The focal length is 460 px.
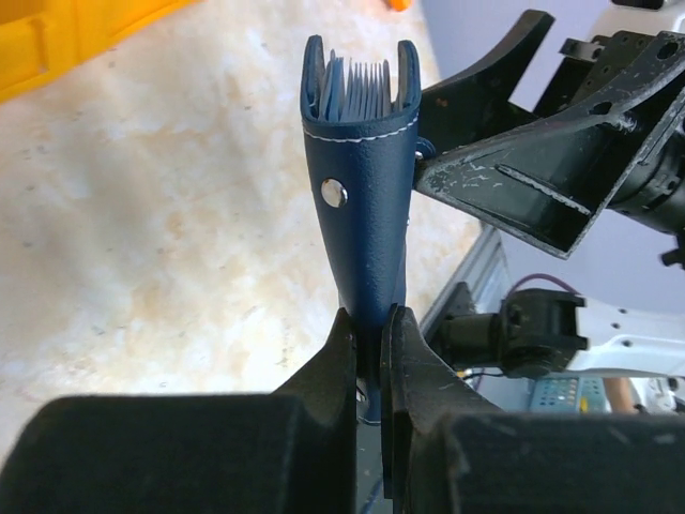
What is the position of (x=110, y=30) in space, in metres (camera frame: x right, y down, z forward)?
(-0.104, -0.102, 0.216)

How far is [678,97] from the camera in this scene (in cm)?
17.5

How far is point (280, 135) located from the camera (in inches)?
14.25

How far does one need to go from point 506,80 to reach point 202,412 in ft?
0.907

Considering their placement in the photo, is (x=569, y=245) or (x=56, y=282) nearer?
(x=569, y=245)

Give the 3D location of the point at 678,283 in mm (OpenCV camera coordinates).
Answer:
(517, 41, 668)

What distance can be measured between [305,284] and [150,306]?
0.129m

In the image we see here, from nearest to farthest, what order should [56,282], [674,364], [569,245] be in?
1. [569,245]
2. [56,282]
3. [674,364]

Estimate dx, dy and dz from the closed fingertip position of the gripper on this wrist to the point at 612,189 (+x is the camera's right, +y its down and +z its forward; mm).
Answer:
(104, -48, 40)

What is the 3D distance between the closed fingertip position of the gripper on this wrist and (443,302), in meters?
0.431

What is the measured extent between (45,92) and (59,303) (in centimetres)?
10.0

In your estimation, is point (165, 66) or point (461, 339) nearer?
point (165, 66)

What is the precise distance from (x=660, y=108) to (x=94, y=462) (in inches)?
8.65

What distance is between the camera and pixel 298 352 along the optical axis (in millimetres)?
346

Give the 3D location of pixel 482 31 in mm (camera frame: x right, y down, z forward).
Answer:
(204, -329, 658)

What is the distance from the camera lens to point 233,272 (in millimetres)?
306

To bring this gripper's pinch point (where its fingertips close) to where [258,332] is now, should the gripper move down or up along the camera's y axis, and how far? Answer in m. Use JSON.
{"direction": "down", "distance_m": 0.031}

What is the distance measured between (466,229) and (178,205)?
0.482 metres

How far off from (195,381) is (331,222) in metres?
0.202

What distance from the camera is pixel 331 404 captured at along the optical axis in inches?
2.91

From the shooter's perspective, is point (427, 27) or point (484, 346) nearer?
point (484, 346)

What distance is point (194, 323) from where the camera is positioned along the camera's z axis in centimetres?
27.7

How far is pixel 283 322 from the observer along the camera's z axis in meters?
0.337

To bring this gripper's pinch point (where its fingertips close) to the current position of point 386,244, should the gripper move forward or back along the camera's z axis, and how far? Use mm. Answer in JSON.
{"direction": "back", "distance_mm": 39}

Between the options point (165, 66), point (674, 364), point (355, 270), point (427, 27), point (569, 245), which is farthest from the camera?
point (427, 27)

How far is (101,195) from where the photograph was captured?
9.55 inches

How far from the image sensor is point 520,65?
26.0 centimetres
